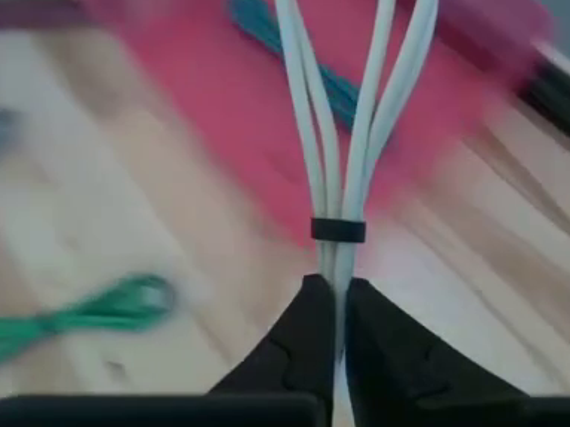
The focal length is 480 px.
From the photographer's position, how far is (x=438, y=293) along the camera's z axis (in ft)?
0.894

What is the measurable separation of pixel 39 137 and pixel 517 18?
0.321 meters

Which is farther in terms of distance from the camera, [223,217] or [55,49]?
[55,49]

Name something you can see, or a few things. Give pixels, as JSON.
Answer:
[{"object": "bundled white USB cable", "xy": [368, 97]}]

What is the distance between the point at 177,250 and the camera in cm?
30.4

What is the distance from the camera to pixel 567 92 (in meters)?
0.292

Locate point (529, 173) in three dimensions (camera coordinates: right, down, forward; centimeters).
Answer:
(14.8, -2.4, 29.0)

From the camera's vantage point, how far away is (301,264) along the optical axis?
0.290 meters

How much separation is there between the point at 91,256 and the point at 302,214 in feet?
0.452

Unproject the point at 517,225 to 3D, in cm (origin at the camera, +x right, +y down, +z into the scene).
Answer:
(13.5, 0.7, 28.0)

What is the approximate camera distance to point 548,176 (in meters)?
0.288

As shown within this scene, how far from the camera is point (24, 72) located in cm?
37.7

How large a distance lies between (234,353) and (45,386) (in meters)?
0.114

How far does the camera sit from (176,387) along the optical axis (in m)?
0.274

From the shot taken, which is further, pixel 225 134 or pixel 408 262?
pixel 225 134

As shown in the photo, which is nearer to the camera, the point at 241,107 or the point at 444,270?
the point at 444,270

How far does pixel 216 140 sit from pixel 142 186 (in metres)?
0.058

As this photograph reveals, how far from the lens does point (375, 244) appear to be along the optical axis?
28.8 centimetres
